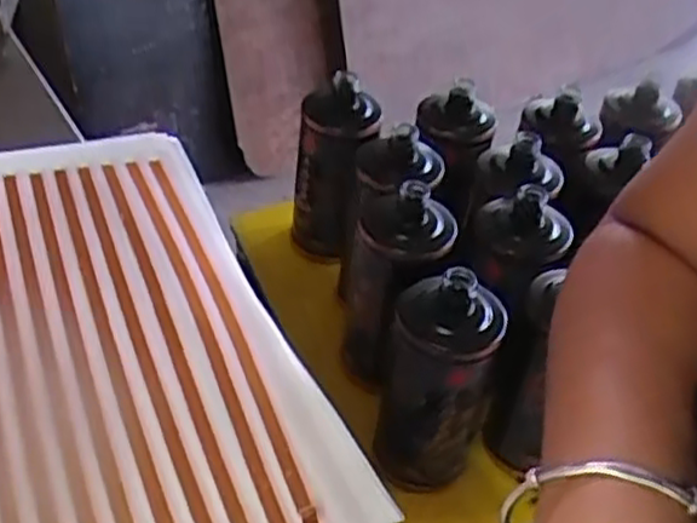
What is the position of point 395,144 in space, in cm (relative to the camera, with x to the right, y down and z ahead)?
(4.3, -10.7, 78.1)

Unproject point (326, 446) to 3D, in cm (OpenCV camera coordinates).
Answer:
(-0.9, 7.3, 33.1)

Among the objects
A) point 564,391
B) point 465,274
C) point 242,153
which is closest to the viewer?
point 564,391

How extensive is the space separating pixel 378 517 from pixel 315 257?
632 millimetres

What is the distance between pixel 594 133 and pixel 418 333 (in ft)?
1.30

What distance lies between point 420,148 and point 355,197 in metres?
0.10

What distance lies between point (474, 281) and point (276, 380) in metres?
0.28

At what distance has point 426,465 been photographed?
2.189 ft

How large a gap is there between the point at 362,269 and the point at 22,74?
1.015 ft

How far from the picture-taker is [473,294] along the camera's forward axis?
2.002ft

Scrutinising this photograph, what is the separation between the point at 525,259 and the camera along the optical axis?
69.7cm

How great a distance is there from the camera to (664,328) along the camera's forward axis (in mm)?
301

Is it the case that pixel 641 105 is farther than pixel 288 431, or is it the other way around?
pixel 641 105

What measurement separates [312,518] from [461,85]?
640 millimetres

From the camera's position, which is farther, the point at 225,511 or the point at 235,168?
the point at 235,168

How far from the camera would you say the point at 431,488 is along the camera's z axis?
2.289ft

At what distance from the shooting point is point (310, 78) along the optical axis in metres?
1.81

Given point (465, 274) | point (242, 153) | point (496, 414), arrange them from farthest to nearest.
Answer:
point (242, 153) > point (496, 414) > point (465, 274)

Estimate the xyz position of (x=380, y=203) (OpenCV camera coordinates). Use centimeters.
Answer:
(2.7, -4.8, 70.8)

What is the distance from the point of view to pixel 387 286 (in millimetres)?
686

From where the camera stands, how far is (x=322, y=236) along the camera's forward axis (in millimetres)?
915

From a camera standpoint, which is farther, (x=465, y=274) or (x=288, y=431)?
(x=465, y=274)

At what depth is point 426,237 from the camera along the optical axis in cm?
69.9
